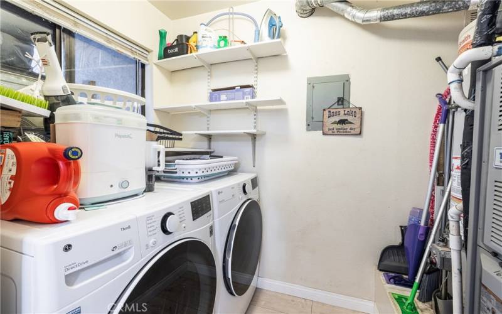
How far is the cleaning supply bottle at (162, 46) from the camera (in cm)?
188.8
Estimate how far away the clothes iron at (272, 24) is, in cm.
158.6
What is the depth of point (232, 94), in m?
1.684
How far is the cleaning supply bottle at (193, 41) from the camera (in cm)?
182.4
